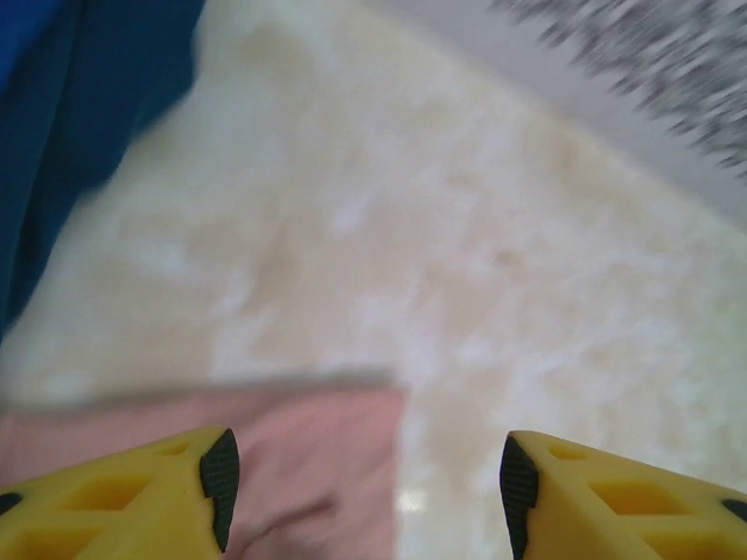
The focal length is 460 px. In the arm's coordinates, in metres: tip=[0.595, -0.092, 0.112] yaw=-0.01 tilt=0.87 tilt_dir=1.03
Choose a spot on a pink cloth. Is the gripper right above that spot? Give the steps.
Pink cloth: pixel (315, 501)
Where the gripper would land: (245, 432)
Offset right in the image ~ 0.029 m
Offset up in the image ~ -0.026 m
Image right, in the arm's axes = (cos(yaw), sin(yaw)) = (cos(-0.01), sin(-0.01)) = (1.000, -0.010)
Image up, in the arm's axes = (-sin(yaw), cos(yaw)) = (0.010, 1.000)
Move = offset right * image right + offset up * image up = 0.029 * (1.000, -0.010) + (-0.026) * (0.010, 1.000) = (0.029, -0.026) m
Target = tip + move = (0.595, -0.092) + (0.029, -0.026) = (0.624, -0.118) m
Length of the move = sqrt(0.029**2 + (-0.026)**2) = 0.039 m
Lined up (within 0.02 m)? 0.039 >= 0.02, so no
